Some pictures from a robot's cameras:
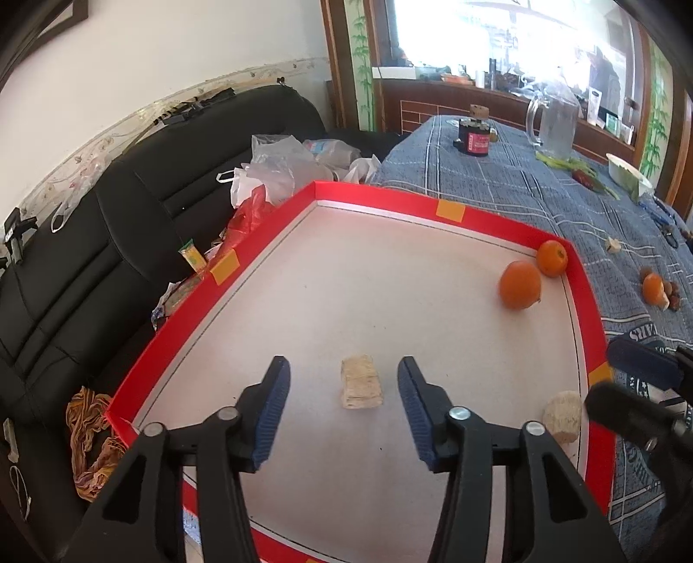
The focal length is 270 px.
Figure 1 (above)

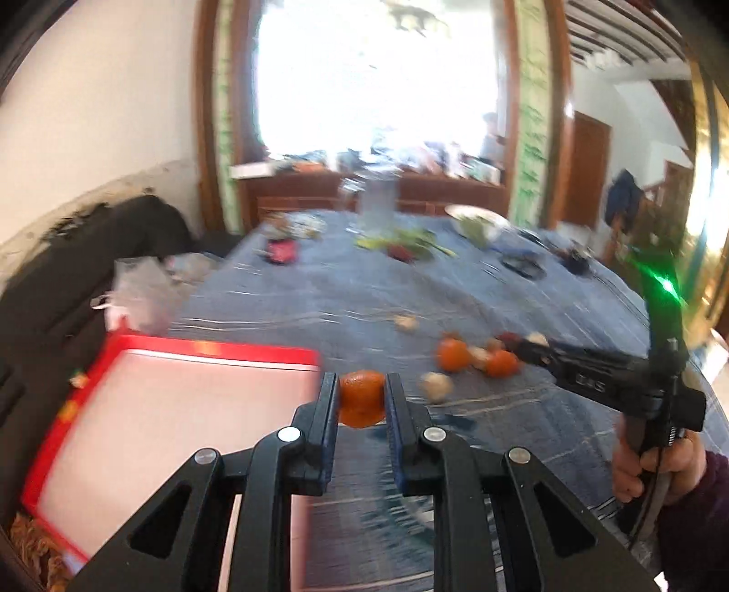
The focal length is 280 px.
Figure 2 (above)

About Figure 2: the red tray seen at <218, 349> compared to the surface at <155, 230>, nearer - the red tray seen at <218, 349>
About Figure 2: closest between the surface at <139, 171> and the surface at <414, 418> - the surface at <414, 418>
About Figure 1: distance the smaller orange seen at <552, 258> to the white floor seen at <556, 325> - 2 in
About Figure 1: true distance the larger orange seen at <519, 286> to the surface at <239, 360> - 7 in
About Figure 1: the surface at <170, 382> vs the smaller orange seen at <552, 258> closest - the surface at <170, 382>
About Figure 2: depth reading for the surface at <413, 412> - 4 in
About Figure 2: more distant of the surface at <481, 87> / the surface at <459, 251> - the surface at <481, 87>
